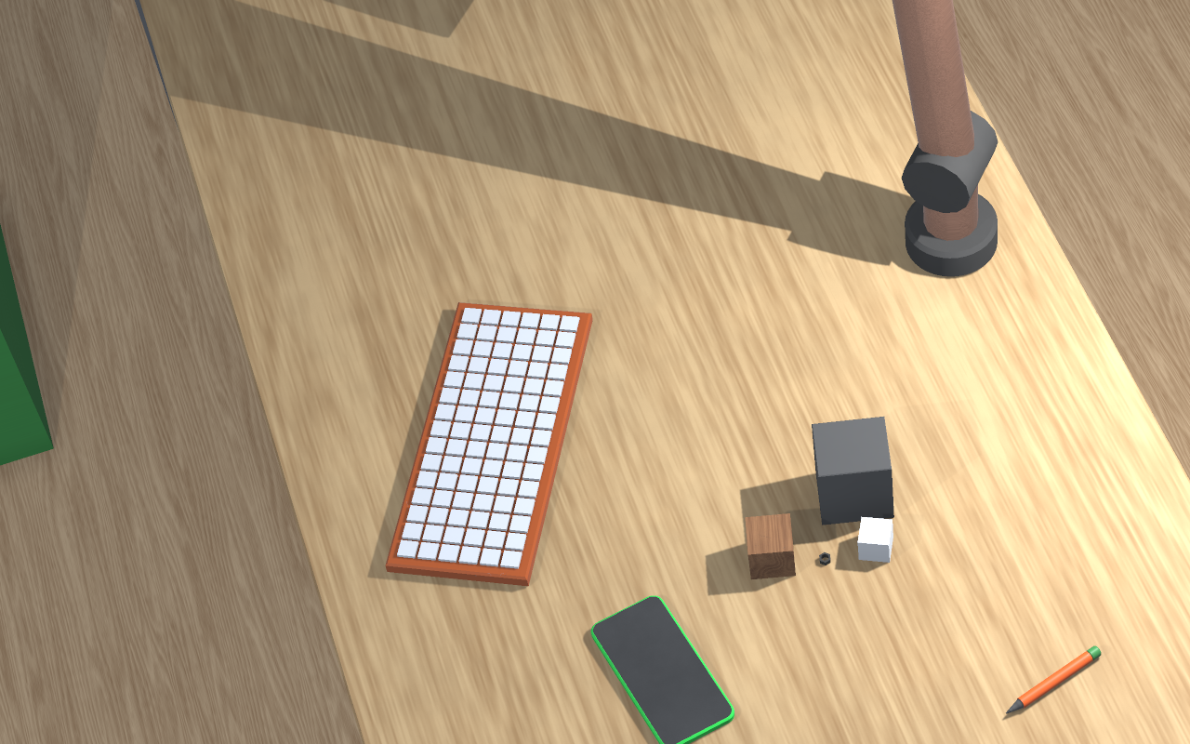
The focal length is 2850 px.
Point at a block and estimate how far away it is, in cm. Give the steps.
Pixel: (770, 546)
Edge pixels: (767, 515), (773, 577)
Apparent span = sqrt((773 - 767)^2 + (577 - 515)^2) = 62 px
Real span ≈ 5.4 cm
Distance = focal length * real span / apparent span = 2850 * 5.4 / 62 = 248.2 cm
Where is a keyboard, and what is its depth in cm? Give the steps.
Pixel: (491, 445)
Edge pixels: (424, 427), (558, 459)
Apparent span = sqrt((558 - 424)^2 + (459 - 427)^2) = 138 px
Real span ≈ 13.0 cm
Distance = focal length * real span / apparent span = 2850 * 13.0 / 138 = 268.5 cm
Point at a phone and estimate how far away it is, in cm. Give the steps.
Pixel: (662, 672)
Edge pixels: (628, 694), (695, 651)
Apparent span = sqrt((695 - 628)^2 + (694 - 651)^2) = 80 px
Real span ≈ 6.9 cm
Distance = focal length * real span / apparent span = 2850 * 6.9 / 80 = 245.8 cm
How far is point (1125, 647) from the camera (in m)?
2.411
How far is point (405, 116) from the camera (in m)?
2.877
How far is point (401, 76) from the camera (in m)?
2.912
